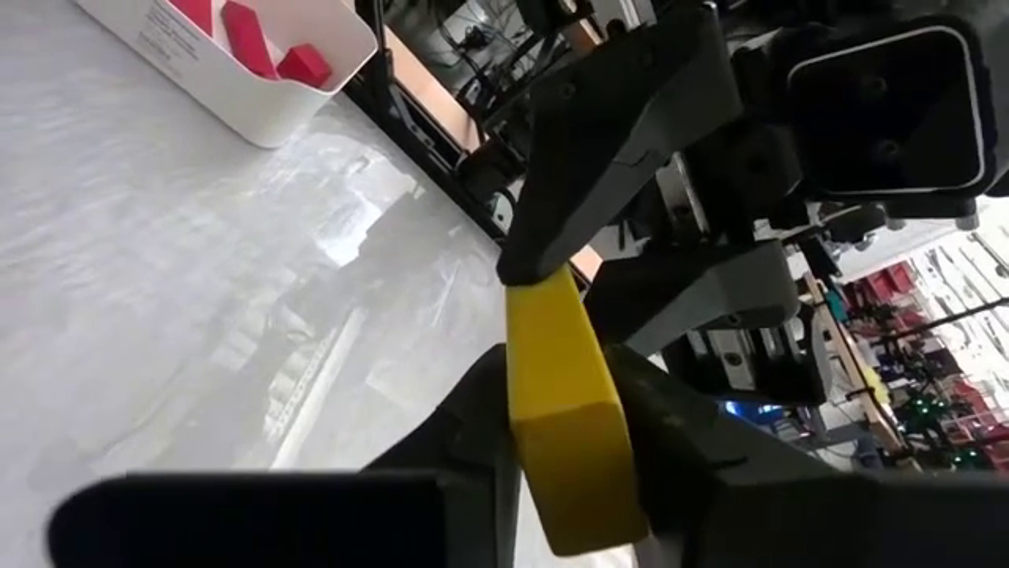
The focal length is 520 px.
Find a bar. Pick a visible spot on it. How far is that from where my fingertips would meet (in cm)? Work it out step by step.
Where the fingertips would meet: pixel (551, 371), depth ≈ 10.9 cm
Bar: pixel (555, 371), depth ≈ 8.3 cm
Forward = object depth - fingertip depth = 8.3 - 10.9 = -2.6 cm
Right of the fingertips ≈ -0.2 cm
Down from the fingertips ≈ -0.4 cm
Total distance = √(forward² + right² + down²) = √((-2.6)² + (-0.2)² + (-0.4)²) = 2.6 cm
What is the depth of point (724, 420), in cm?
7.1
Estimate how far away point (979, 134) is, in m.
0.129
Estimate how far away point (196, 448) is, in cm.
28.1
